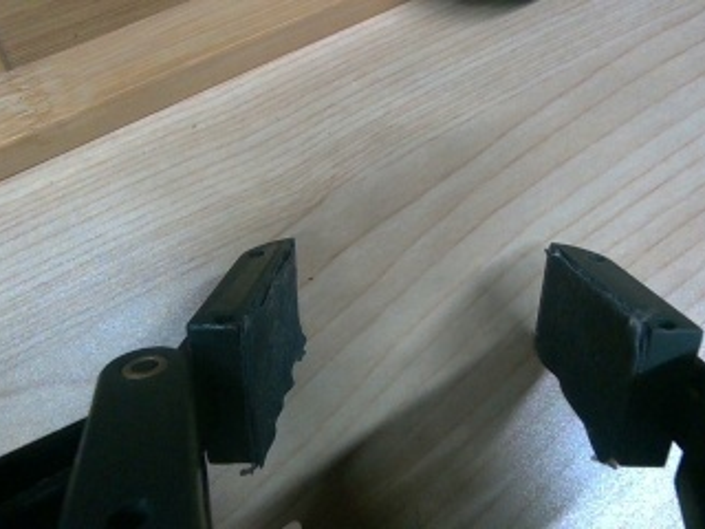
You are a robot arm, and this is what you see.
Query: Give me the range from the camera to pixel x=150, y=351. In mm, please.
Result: 69 mm
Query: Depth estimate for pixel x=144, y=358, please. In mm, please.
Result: 68 mm
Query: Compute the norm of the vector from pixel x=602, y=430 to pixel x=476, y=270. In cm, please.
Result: 4.9 cm
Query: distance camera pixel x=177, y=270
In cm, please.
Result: 11.5 cm
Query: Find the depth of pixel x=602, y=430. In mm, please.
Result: 73 mm
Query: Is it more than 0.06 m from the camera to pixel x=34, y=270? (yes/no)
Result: yes
